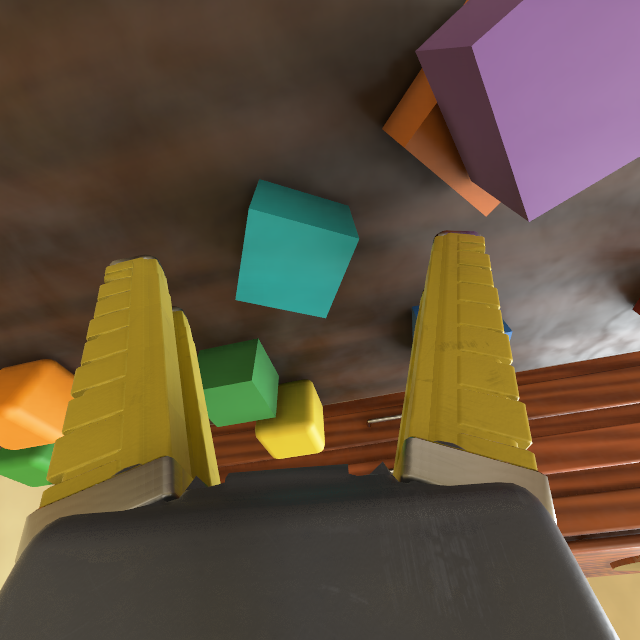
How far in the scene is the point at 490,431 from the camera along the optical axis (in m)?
0.06

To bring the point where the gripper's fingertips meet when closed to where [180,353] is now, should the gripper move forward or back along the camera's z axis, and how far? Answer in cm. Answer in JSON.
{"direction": "back", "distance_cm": 2.0}

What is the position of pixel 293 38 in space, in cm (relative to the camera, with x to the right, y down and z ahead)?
(-1.1, -12.1, 12.5)

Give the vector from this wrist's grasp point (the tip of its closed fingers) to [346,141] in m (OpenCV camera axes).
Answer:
(0.024, -0.073, 0.006)

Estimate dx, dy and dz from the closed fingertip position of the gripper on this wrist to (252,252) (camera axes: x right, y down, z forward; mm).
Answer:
(-23, -14, -2)

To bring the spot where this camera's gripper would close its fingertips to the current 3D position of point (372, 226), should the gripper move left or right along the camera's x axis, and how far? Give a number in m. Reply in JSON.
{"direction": "right", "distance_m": 0.043}

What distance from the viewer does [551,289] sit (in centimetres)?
22.3

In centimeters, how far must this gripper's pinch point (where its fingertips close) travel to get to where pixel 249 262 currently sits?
2.8

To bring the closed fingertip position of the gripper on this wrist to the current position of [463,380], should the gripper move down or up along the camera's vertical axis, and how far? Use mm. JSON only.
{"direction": "down", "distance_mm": 34}

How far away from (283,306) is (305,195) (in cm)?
6.4

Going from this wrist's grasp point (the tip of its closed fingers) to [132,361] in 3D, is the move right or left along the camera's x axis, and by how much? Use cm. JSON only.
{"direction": "left", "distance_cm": 4.3}

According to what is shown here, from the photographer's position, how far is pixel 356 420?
3.475 feet

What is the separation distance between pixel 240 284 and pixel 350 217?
70 mm

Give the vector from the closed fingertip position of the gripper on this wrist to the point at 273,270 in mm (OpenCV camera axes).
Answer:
(-14, -6, 5)

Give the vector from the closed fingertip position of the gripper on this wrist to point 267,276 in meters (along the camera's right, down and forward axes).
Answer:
(-0.018, -0.004, 0.008)

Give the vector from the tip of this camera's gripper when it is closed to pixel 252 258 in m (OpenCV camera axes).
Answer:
(-0.024, -0.011, 0.000)

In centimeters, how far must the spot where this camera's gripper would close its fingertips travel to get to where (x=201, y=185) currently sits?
8.1

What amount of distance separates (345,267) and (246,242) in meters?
0.05

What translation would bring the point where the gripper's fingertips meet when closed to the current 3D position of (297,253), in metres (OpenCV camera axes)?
(-0.001, -0.014, -0.001)

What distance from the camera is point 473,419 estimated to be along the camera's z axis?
0.204 feet
